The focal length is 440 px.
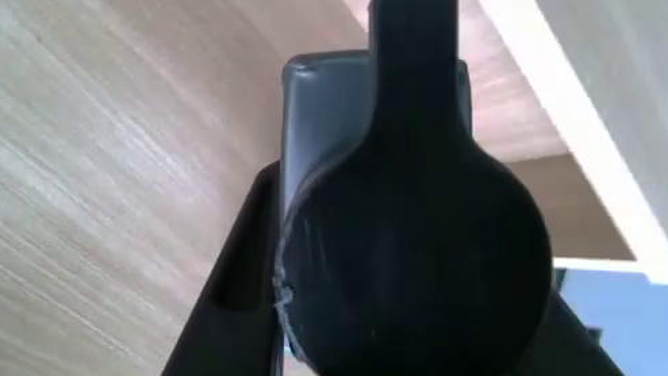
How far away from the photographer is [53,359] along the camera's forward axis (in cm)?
31.1

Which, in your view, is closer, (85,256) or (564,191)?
(85,256)

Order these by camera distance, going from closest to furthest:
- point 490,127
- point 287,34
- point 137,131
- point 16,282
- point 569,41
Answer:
point 569,41
point 16,282
point 137,131
point 287,34
point 490,127

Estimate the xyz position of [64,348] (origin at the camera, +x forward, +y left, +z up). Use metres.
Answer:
(0.315, 0.201, -0.119)

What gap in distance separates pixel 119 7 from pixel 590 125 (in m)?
0.360

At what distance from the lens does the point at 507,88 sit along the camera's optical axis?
48.0 centimetres

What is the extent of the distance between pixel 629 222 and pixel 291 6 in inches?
14.15

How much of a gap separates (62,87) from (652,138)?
42.8cm

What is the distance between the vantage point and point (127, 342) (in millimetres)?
341

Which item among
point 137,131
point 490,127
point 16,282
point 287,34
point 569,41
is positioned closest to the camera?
point 569,41

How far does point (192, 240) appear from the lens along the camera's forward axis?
14.87 inches

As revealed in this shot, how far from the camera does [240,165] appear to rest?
1.338 ft

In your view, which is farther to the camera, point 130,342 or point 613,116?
point 130,342

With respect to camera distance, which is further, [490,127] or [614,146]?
[490,127]

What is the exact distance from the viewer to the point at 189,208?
378 mm

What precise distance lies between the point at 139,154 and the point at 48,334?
15.1 cm

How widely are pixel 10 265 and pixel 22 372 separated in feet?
0.252

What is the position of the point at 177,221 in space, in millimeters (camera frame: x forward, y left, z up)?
(371, 134, -28)

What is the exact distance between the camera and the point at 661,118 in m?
0.323

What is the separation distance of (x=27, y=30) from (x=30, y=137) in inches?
3.14

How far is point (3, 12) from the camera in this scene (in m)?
0.310

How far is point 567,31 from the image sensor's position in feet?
0.804

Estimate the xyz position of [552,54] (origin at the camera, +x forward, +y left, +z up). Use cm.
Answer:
(24.8, -12.0, 7.3)
